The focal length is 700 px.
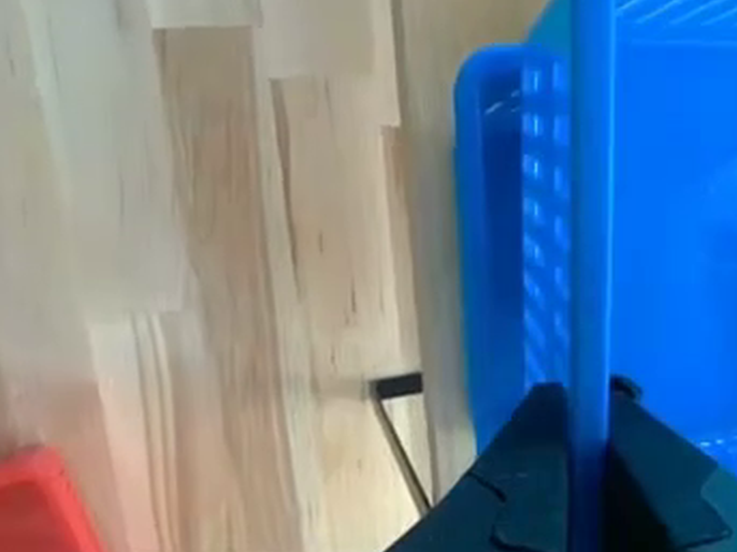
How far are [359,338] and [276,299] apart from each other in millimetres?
45

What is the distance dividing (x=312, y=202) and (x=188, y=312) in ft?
0.24

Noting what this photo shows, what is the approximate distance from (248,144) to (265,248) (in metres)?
0.05

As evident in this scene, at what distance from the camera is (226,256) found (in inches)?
13.15

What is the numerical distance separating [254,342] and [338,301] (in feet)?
0.14

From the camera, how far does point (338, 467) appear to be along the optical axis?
0.37m

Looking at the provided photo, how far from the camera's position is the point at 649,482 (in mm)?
68

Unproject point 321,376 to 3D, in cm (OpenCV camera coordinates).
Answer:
(-2.2, 5.0, 35.4)

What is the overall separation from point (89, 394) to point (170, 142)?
0.12m

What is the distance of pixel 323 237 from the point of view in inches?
13.39

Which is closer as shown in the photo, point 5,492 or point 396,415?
point 5,492

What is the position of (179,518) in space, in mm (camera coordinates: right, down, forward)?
(-89, 117, 356)

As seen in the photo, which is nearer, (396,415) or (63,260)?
(63,260)

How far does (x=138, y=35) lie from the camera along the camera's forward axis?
1.017 feet

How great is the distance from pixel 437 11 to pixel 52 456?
26.2cm

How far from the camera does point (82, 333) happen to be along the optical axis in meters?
0.33

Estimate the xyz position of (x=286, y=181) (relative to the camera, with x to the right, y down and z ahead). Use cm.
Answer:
(-3.5, -4.3, 33.2)

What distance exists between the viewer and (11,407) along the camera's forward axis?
0.33 meters

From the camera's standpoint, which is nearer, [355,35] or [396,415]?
[355,35]

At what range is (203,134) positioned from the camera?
0.32 meters

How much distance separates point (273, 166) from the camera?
12.98 inches
